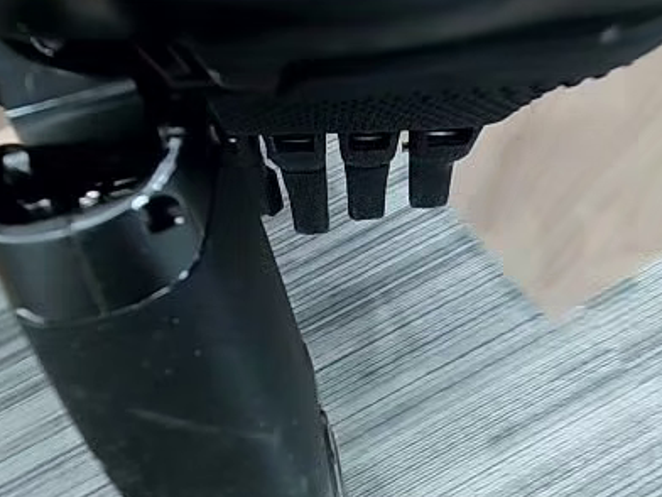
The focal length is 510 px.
**Question:** Tell me if the spot at pixel (586, 185) is beyond 200 millimetres from the camera.
A. Yes
B. No
**Answer:** A.

**Question:** What's the camera depth reading for the spot at pixel (620, 435)?
A. 548 millimetres
B. 802 millimetres
**Answer:** A.

**Question:** What's the range from the camera to the spot at pixel (348, 365)?
A. 1617 millimetres
B. 970 millimetres
C. 582 millimetres
D. 350 millimetres
**Answer:** C.

**Question:** what is distance of the spot at pixel (423, 479) to the camera
A. 1692 millimetres
B. 543 millimetres
C. 308 millimetres
D. 959 millimetres
**Answer:** B.

